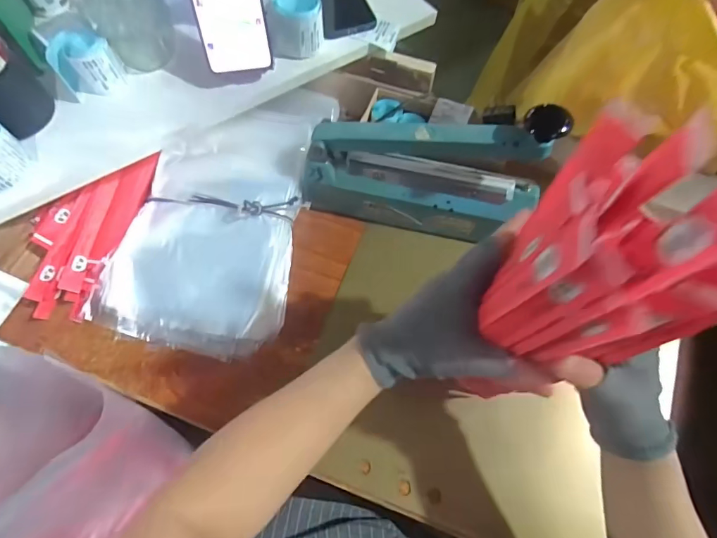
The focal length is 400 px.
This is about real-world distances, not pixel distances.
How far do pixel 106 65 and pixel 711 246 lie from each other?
0.59 metres

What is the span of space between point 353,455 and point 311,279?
21.9 centimetres

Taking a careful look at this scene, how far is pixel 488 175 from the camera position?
0.48 meters

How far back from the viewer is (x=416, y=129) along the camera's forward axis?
1.472 feet

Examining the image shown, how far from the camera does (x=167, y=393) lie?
1.543ft

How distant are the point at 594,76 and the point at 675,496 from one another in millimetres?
433

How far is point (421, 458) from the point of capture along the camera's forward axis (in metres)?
0.44

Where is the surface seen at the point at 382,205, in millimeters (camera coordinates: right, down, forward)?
(33, -86, 533)

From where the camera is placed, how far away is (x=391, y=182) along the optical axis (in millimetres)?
511

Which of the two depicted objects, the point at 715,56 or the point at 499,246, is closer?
the point at 499,246

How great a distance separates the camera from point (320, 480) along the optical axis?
438 mm

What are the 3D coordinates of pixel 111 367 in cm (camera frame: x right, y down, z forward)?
(-30.0, 12.0, 48.2)

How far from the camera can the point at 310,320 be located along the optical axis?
507 millimetres

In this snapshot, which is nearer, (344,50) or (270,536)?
(270,536)

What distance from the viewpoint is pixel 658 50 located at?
40.0cm

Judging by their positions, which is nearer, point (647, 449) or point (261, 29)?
point (647, 449)

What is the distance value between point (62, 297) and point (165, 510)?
0.36 metres

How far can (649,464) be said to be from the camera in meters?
0.28

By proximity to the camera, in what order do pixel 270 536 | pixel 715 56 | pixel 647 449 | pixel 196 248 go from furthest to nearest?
pixel 196 248
pixel 270 536
pixel 715 56
pixel 647 449

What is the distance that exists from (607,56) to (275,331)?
0.50m

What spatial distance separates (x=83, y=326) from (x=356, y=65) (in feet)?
1.64

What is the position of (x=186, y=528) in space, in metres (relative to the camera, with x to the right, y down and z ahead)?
(-0.112, 0.168, 0.257)

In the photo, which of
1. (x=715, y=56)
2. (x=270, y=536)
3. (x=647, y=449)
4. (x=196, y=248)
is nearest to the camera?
(x=647, y=449)
